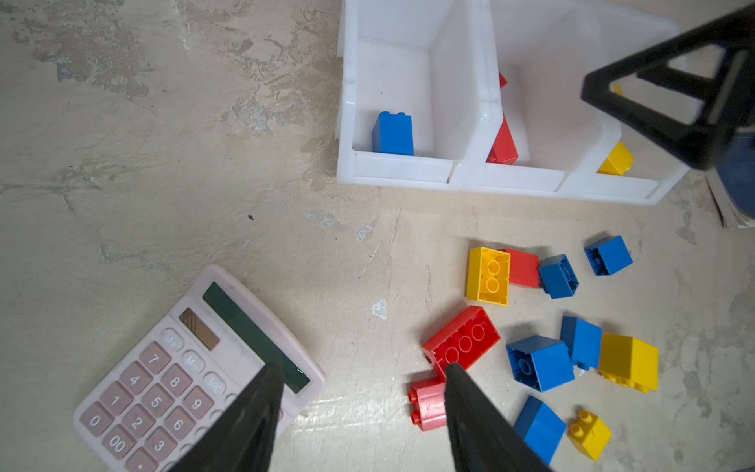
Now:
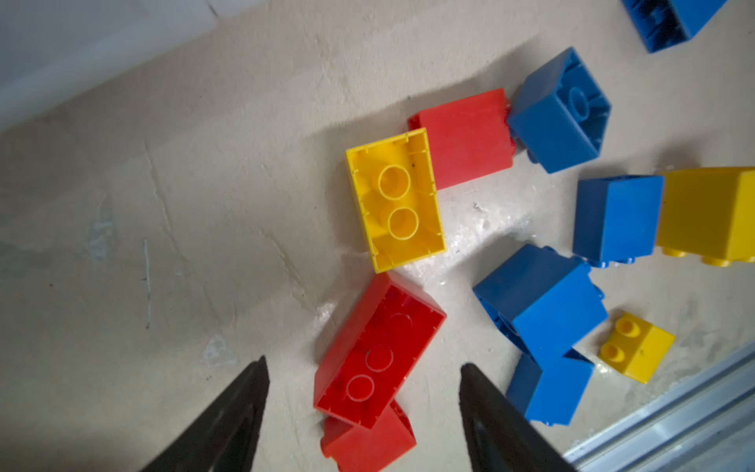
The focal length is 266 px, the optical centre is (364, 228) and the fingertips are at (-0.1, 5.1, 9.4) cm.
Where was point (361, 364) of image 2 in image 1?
[456, 341]
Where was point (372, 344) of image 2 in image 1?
[464, 334]
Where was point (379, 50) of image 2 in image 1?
[492, 221]
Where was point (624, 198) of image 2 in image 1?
[584, 328]
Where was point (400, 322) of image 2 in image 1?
[479, 330]
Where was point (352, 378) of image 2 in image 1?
[450, 347]
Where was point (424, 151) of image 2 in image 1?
[507, 261]
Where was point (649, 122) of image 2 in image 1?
[595, 306]
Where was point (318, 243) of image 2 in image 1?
[445, 281]
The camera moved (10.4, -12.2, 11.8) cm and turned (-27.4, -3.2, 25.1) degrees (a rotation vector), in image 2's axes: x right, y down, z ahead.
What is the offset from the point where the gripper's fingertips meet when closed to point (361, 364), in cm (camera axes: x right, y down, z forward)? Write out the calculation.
Same point in image 1: (456, 341)
Lens distortion: small
With the camera's turn undone = (456, 341) rotated by (27.4, 3.2, -25.1) degrees = (480, 161)
Parallax in y = 161 - 364 = -203 px
Pixels from centre = 161 - 228 = -67 px
Depth = (focal length × move down - pixels from centre × move ahead) / parallax = (266 × (-12.2) - (-67) × 11.8) / (-203) = (-3245.2 - (-790.6)) / (-203) = -2454.6 / (-203) = 12.1 cm
Right of the camera ≈ -0.1 cm
Down from the camera ≈ 5.8 cm
Offset = (right, down, depth) - fingertips = (-0.1, 5.8, 12.1) - (-0.1, 5.1, 9.4) = (0.0, 0.7, 2.7) cm
Between the fingers? no
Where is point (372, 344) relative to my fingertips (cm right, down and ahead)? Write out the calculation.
Same point in image 1: (464, 334)
Lens distortion: small
With the camera's turn undone = (464, 334) rotated by (27.4, 3.2, -25.1) degrees = (486, 152)
Parallax in y = 152 - 344 = -192 px
Pixels from centre = 152 - 228 = -76 px
Depth = (focal length × move down - pixels from centre × move ahead) / parallax = (266 × (-12.2) - (-76) × 11.8) / (-192) = (-3245.2 - (-896.8)) / (-192) = -2348.4 / (-192) = 12.2 cm
Right of the camera ≈ 0.4 cm
Down from the camera ≈ 5.0 cm
Offset = (right, down, depth) - fingertips = (0.4, 5.0, 12.2) - (-0.1, 5.1, 9.4) = (0.5, -0.1, 2.8) cm
Between the fingers? no
